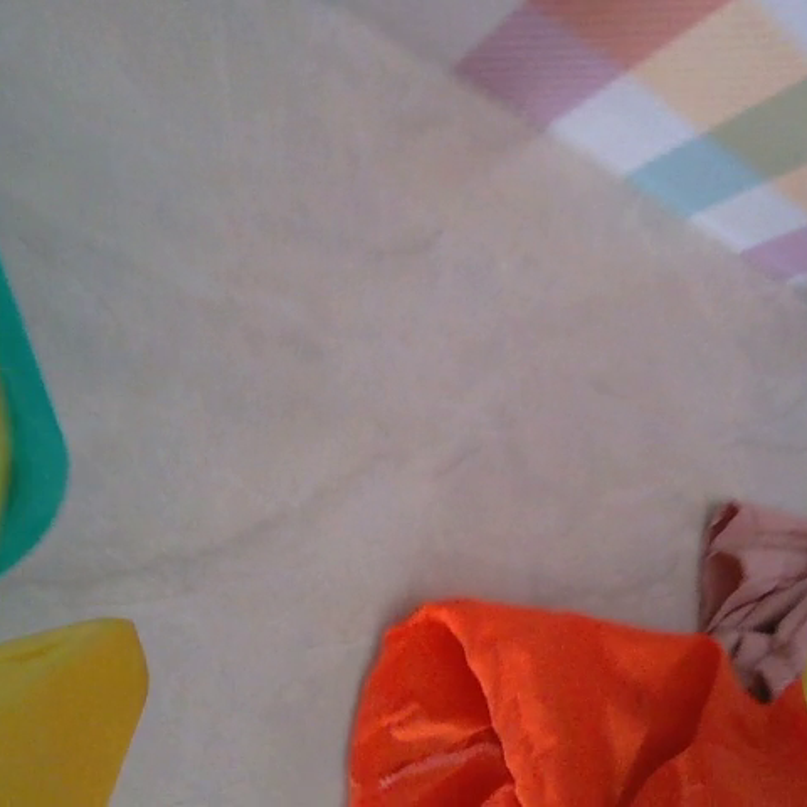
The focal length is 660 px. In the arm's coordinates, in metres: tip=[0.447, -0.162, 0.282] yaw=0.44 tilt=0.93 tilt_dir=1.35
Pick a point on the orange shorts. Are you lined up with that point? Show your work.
Orange shorts: at (564, 706)
Spot straight below the gripper: (103, 596)
Gap right in the image ≈ 0.230 m
Gap up in the image ≈ -0.067 m
Image right, in the arm's axes = (cos(yaw), sin(yaw)) = (cos(0.44), sin(0.44)) = (0.905, 0.426)
Image up, in the arm's axes = (-sin(yaw), cos(yaw)) = (-0.426, 0.905)
Move = gap right × image right + gap up × image up = 0.230 × (0.905, 0.426) + (-0.067) × (-0.426, 0.905) = (0.237, 0.037) m
Target = tip + move = (0.447, -0.162) + (0.237, 0.037) = (0.684, -0.125) m
Distance to move = √(0.237² + 0.037²) = 0.240 m
Lined up (within 0.02 m)? 0.240 ≥ 0.02, so no
